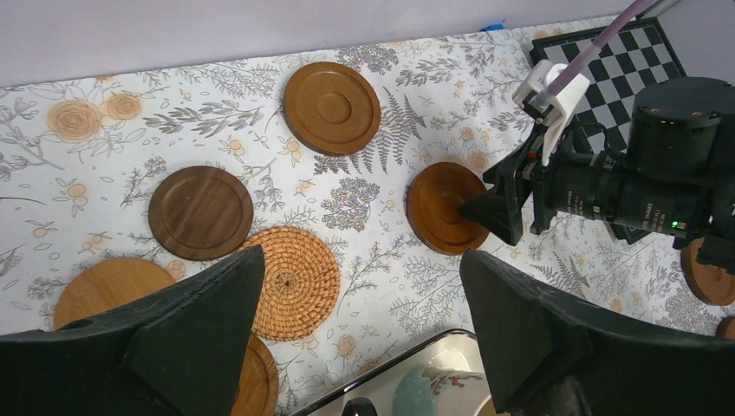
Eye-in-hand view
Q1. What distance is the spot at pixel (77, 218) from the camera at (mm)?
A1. Roughly 314 mm

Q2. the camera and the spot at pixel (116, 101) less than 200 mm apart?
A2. Nope

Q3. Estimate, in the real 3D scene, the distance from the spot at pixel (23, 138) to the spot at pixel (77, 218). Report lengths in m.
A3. Roughly 0.08 m

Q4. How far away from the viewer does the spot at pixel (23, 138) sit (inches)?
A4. Roughly 12 in

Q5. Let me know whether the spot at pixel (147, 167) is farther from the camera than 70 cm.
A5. Nope

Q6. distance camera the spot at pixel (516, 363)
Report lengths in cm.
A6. Roughly 10 cm

